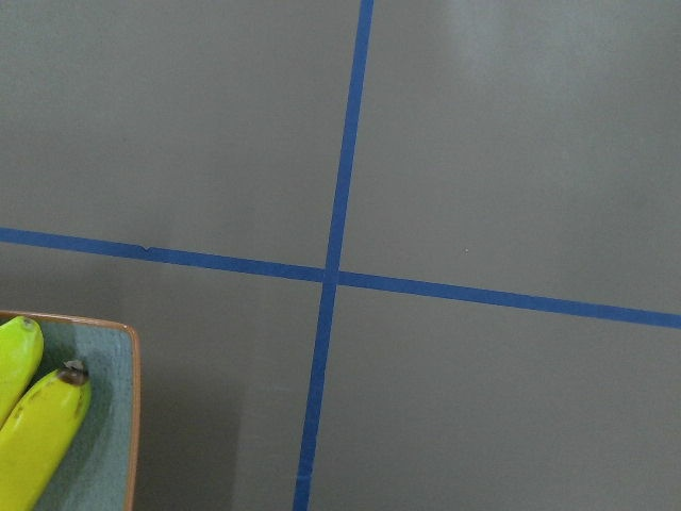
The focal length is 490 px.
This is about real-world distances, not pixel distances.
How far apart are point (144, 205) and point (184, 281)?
6.4 centimetres

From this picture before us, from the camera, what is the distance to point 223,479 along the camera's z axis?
33.4cm

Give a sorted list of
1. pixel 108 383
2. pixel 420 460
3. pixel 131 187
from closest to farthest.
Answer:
pixel 108 383, pixel 420 460, pixel 131 187

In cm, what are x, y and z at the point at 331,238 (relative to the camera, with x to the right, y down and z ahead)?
(-0.7, -1.4, 36.0)

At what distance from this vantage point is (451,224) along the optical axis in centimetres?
36.4

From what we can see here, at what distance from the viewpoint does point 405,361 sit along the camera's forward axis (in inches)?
13.74

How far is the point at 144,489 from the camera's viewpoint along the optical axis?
0.331 metres

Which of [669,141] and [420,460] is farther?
[669,141]

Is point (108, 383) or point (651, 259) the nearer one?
point (108, 383)

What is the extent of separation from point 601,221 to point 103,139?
37.5cm

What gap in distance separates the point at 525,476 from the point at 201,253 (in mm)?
275

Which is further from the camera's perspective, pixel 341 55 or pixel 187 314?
pixel 341 55

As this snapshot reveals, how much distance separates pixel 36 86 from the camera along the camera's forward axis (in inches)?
14.59

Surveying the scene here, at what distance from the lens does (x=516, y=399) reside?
1.139 feet

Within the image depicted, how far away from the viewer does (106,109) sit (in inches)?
14.54

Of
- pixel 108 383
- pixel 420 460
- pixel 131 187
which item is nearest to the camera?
pixel 108 383

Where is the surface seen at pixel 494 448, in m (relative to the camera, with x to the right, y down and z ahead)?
(0.106, 0.132, 0.342)

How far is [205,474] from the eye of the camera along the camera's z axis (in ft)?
1.096

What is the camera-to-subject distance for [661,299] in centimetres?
36.0

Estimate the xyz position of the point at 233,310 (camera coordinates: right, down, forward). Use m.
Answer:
(-0.076, 0.037, 0.351)

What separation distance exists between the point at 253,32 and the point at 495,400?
32.8 cm

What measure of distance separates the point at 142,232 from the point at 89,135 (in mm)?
85

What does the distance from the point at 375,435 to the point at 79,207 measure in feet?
0.877
